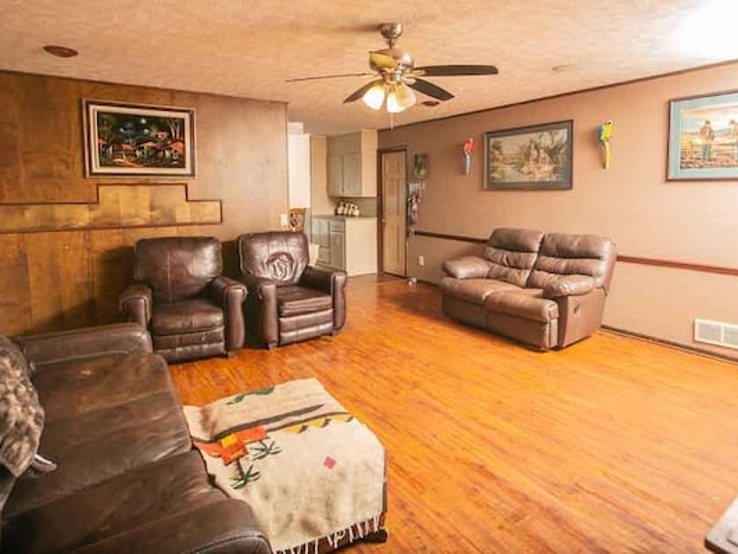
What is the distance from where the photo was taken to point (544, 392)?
341 cm

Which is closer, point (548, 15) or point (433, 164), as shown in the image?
point (548, 15)

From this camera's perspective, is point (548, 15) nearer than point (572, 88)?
Yes

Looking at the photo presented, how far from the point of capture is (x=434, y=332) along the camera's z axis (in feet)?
15.7

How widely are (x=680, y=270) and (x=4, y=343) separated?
15.7 ft

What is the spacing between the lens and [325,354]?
4.14 m

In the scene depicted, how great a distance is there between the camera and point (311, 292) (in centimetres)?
455

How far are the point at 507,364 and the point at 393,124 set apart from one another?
4288 millimetres

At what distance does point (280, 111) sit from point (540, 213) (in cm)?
297

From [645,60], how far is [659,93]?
2.04 feet

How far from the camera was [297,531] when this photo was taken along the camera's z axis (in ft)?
5.76

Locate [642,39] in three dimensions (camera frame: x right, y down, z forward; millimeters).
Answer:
(1773, -1540, 3338)

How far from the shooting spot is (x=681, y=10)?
282 cm

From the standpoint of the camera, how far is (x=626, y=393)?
340cm

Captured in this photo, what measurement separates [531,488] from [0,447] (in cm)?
210

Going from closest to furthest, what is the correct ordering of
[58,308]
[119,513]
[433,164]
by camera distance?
[119,513], [58,308], [433,164]

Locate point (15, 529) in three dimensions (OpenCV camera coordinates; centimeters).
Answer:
(-96, 68, 129)

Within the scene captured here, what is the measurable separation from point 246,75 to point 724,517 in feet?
13.4

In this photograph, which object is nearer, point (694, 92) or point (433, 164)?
point (694, 92)

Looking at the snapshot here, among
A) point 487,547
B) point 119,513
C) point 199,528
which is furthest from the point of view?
point 487,547

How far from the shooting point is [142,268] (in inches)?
166

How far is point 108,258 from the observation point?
450 cm

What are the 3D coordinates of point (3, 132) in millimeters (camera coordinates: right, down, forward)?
(-3016, -1190, 3952)
